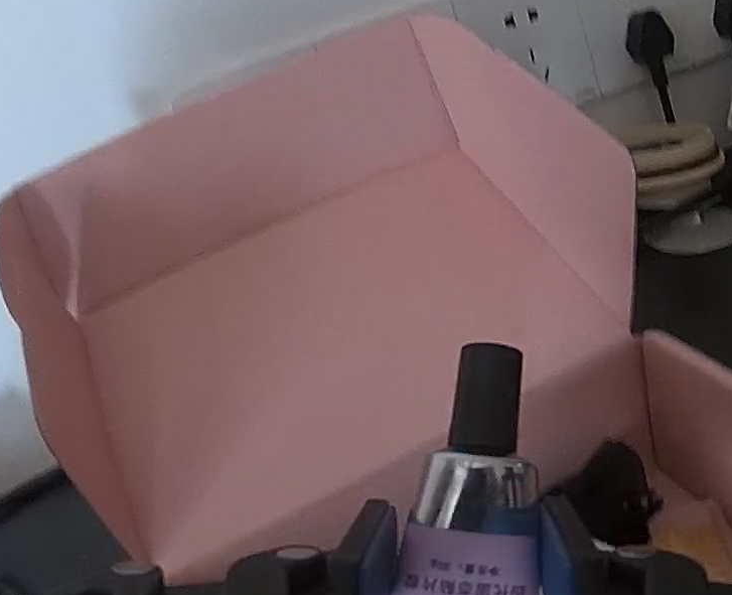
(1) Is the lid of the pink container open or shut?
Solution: The lid is open.
(2) Say the depth of point (354, 347). (in cm) Round it. Reply in plain English.
Solution: Seen from the camera, point (354, 347) lies at a depth of 23 cm.
(3) depth check: point (669, 90) beyond point (451, 280)?
Solution: yes
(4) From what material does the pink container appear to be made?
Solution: Cardboard
(5) Looking at this photo, would you say point (731, 556) is nearer to the camera than the open pink cardboard box located at (302, 307)?
Solution: yes
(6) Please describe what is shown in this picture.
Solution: A robotic gripper holds a tube with a black cap and a purple label in front of an open pink box, with wall sockets and a coiled cable in the background.
(7) What is the depth value of point (182, 58)? (in cm) Round it. Reply in plain English.
Solution: Relative to the camera, point (182, 58) sits at a depth of 39 cm.
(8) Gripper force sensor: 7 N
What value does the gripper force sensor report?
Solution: The gripper force sensor reports 7 N.
